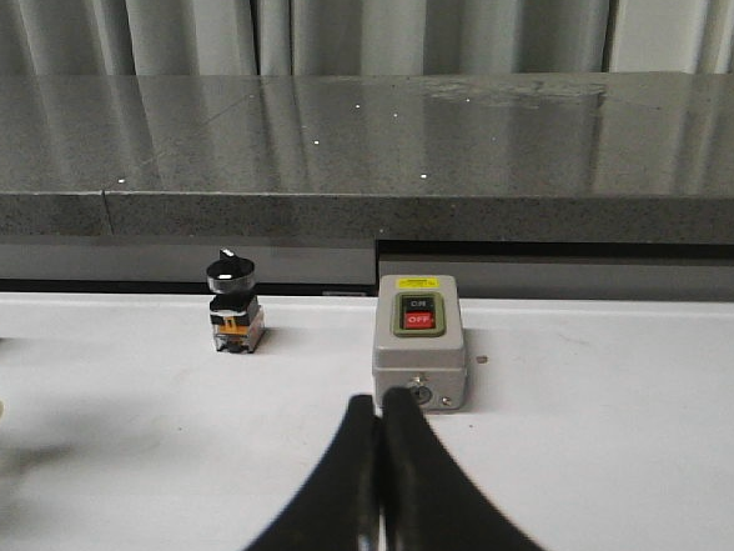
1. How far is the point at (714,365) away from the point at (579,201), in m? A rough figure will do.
0.15 meters.
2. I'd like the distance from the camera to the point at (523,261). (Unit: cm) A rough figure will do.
52 centimeters.
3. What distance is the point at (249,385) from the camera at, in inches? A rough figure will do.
17 inches.
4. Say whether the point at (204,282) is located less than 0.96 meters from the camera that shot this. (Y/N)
Y.
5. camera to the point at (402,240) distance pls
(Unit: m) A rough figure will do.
0.52 meters.
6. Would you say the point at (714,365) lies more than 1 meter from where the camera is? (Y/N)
N.
